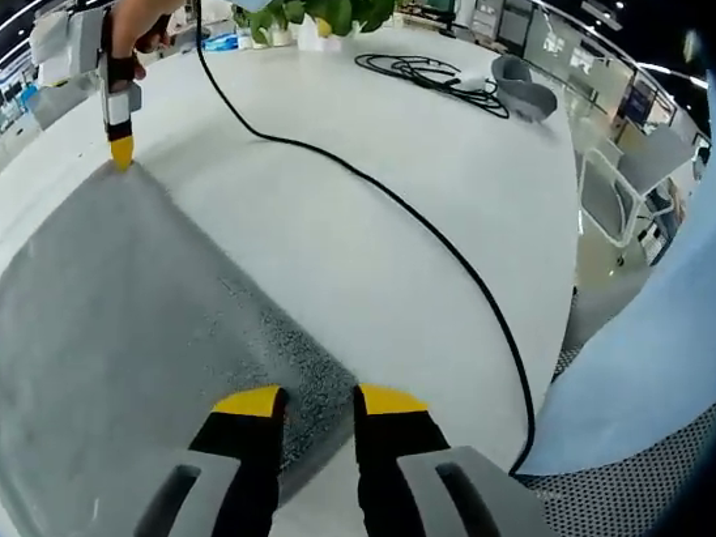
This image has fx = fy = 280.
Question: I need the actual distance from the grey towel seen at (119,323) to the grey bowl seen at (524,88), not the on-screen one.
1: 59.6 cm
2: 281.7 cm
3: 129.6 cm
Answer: 1

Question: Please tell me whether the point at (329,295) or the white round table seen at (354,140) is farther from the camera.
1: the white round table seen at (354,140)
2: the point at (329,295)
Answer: 1

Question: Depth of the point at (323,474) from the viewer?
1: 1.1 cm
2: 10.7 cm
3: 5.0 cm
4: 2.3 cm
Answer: 2

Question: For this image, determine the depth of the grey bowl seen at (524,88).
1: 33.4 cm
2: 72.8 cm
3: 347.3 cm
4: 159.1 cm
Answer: 1

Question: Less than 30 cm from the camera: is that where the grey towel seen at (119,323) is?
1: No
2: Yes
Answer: 2

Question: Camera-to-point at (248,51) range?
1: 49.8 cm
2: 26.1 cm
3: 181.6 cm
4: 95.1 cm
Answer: 1

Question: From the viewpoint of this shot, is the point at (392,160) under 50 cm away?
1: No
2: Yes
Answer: 2

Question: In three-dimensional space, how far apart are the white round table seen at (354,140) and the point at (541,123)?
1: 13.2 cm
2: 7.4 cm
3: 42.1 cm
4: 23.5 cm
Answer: 3

